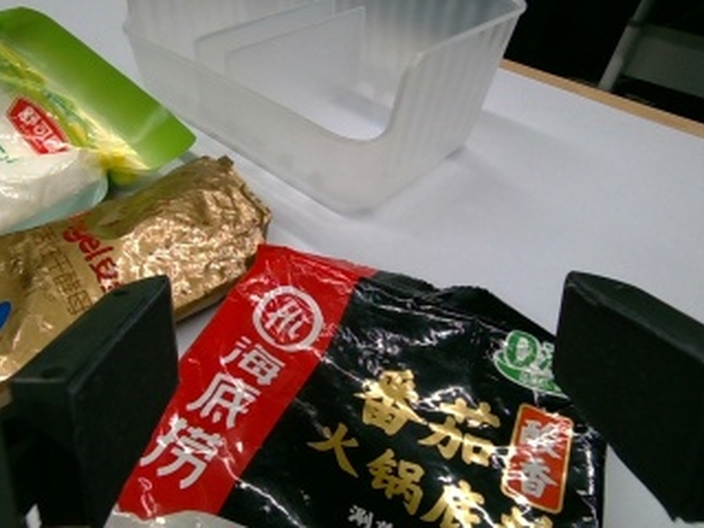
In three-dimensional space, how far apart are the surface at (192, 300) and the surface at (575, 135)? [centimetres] 30.4 centimetres.
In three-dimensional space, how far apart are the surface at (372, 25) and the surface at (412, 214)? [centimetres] 15.8 centimetres.
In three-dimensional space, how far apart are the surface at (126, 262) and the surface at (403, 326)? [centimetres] 12.0 centimetres.
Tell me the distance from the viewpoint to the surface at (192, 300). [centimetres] 20.2 centimetres.
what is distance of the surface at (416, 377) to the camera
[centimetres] 17.2 centimetres.
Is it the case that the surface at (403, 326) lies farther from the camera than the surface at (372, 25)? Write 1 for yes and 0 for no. 0
